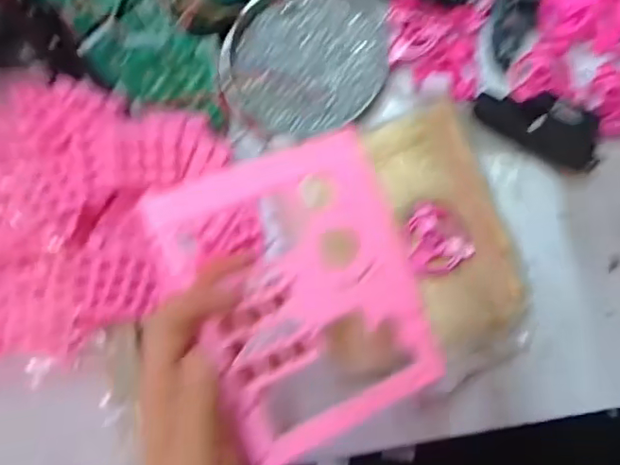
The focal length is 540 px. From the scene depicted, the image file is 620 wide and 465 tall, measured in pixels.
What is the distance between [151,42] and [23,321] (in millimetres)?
245

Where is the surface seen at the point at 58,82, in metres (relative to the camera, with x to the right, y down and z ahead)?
(-0.203, -0.122, 0.471)

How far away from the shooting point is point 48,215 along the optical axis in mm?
420

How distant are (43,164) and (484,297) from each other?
0.349 metres

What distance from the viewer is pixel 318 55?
46.0 cm

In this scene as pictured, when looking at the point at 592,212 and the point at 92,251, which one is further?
the point at 92,251

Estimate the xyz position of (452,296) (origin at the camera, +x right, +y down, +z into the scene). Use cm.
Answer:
(10.8, 4.8, 39.2)

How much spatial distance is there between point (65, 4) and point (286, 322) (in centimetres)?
35.2

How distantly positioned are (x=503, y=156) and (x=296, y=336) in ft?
0.743

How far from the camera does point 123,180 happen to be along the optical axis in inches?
17.35

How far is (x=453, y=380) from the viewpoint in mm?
378

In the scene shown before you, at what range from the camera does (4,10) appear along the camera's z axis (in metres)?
0.506

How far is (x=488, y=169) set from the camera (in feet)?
1.357

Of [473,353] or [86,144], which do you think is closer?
[473,353]

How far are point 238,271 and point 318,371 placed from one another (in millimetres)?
168

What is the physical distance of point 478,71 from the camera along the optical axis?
1.401ft

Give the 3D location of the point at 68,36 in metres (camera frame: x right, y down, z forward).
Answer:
(-0.204, -0.167, 0.494)

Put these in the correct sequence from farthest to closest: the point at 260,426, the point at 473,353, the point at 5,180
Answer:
the point at 5,180, the point at 473,353, the point at 260,426

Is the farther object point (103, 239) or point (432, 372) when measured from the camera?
point (103, 239)

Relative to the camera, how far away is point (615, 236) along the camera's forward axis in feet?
1.281

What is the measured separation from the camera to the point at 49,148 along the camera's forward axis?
44.6cm

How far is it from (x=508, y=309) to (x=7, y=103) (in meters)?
0.438

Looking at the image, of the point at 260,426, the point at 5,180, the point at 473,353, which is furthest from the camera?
the point at 5,180
